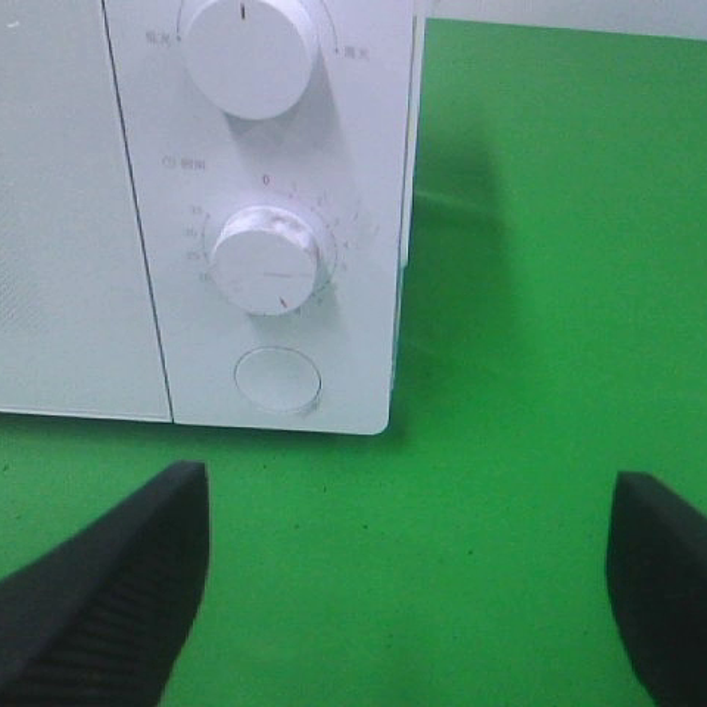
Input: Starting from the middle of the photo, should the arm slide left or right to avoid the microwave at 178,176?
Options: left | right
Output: right
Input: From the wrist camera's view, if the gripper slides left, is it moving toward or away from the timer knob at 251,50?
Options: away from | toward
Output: toward
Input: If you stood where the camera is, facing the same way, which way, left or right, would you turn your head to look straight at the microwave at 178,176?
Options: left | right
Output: left
